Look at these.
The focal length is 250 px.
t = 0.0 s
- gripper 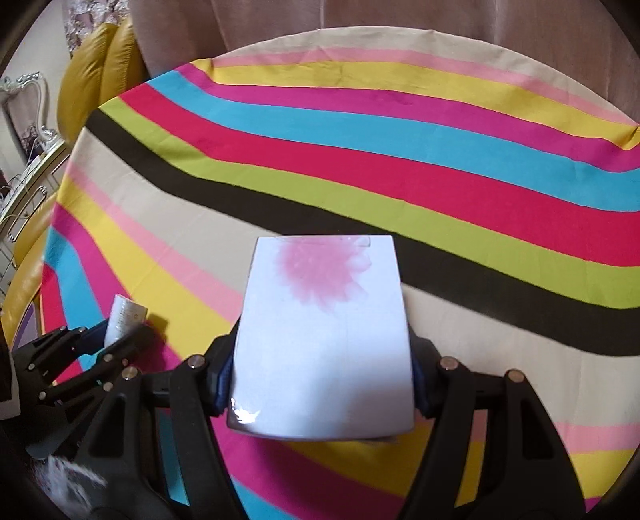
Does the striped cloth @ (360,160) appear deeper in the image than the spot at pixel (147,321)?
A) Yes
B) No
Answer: A
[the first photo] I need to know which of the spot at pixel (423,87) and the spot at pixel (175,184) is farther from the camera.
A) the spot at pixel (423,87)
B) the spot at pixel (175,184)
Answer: B
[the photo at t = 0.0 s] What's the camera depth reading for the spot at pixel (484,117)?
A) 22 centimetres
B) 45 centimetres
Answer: A
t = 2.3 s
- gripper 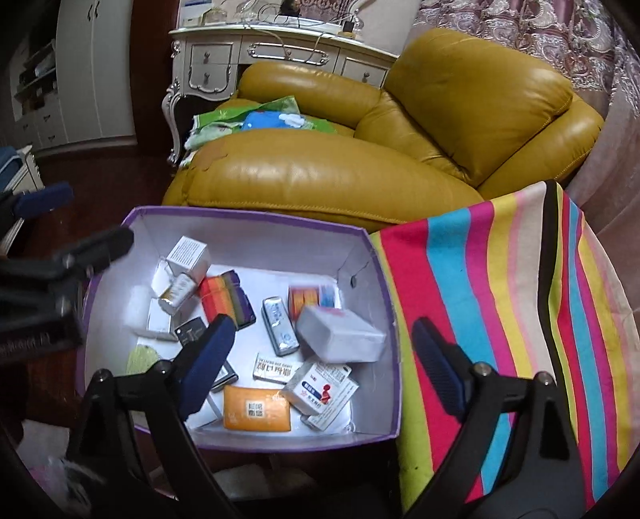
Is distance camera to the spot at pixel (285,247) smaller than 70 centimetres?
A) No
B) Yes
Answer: B
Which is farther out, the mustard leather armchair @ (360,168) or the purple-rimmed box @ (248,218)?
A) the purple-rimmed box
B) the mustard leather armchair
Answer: B
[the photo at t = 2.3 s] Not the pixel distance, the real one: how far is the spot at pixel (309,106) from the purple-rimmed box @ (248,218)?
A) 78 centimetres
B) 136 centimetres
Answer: A
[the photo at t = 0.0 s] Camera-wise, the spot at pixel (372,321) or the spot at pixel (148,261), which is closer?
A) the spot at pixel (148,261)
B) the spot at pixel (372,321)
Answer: B
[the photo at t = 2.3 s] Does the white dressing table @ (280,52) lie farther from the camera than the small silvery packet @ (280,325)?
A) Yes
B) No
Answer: A
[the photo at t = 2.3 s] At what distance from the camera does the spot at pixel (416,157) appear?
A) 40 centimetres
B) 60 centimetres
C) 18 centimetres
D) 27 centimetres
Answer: B
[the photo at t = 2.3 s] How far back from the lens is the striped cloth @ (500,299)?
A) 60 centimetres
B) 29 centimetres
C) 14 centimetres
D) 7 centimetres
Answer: B
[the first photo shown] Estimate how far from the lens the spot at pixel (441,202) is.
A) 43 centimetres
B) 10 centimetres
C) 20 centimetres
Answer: C
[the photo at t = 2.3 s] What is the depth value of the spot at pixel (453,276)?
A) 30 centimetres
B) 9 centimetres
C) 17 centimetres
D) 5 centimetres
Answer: A
